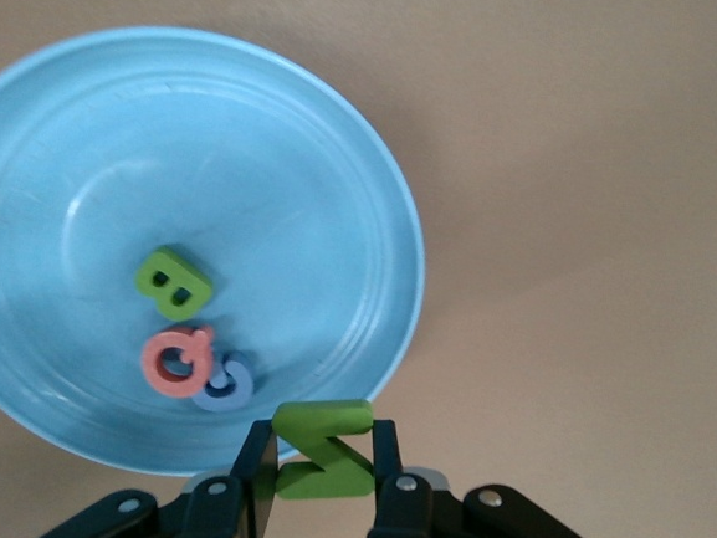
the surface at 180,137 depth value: 19.4 centimeters.
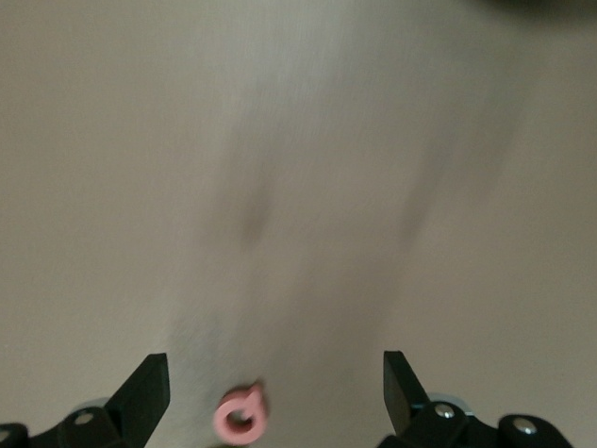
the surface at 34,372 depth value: 22.9 centimeters.
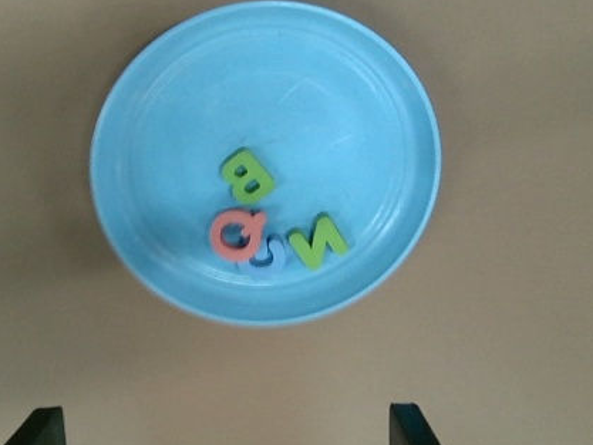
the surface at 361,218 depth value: 35.0 centimeters.
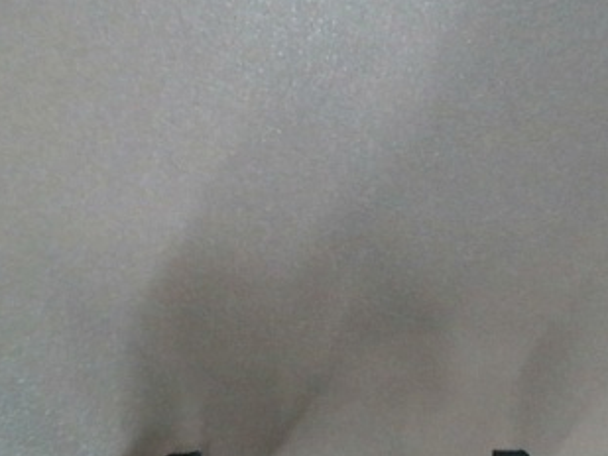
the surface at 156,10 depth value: 15.9 centimeters.
